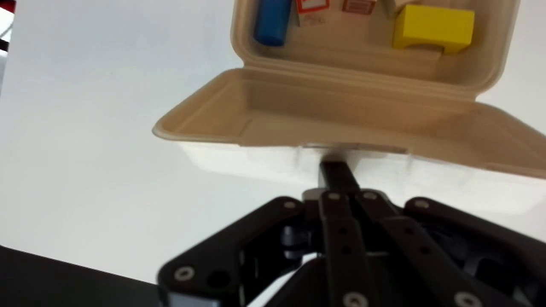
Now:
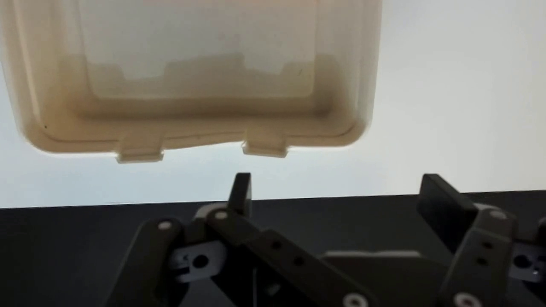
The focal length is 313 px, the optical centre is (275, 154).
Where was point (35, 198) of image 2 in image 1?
[150, 277]
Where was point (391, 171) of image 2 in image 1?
out of view
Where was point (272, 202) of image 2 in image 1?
out of view
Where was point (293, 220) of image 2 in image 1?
out of view
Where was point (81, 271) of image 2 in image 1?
out of view
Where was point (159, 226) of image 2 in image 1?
on the gripper
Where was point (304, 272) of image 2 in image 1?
on the gripper
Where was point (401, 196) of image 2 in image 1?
out of view
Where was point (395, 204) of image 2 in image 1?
out of view
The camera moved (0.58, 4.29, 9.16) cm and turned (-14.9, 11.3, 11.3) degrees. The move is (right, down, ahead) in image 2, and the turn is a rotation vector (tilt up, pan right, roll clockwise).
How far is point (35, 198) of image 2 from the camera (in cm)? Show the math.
Match in image 1: (150, 277)
Lens distortion: small
Without the rotation = (150, 277) rotated by (14.9, -11.3, -11.3) degrees = (105, 225)
Disparity in x = 105 - 35 = 70 px
Pixels from centre = 105 - 275 = -170 px
Depth = (focal length * move right - pixels from centre * move ahead) / disparity = (313 * 0.58 - (-170) * 9.16) / 70 = (181.54 - (-1557.2)) / 70 = 1738.74 / 70 = 24.8 cm
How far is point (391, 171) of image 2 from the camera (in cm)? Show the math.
Match in image 1: out of view, so can't triangulate
Depth by eye ≈ 27.3 cm
